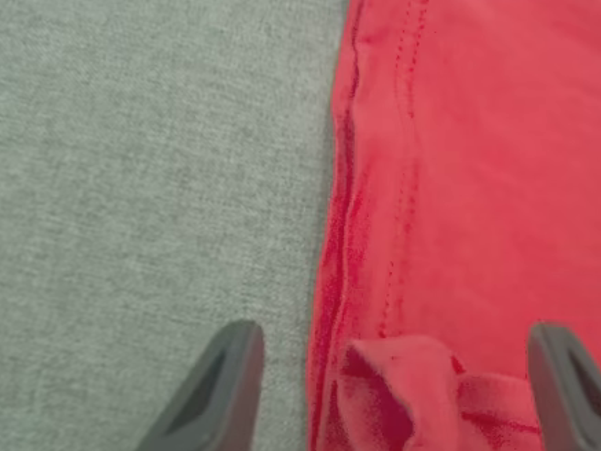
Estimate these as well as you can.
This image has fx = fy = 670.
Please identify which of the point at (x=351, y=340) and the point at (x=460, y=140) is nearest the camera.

That would be the point at (x=351, y=340).

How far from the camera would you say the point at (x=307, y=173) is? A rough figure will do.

It's 159 millimeters away.

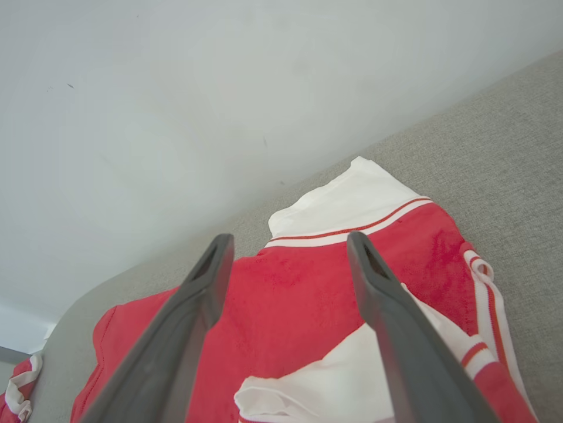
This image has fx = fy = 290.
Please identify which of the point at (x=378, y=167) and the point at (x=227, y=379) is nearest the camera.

That would be the point at (x=227, y=379).

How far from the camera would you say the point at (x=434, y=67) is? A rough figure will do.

It's 406 millimeters away.

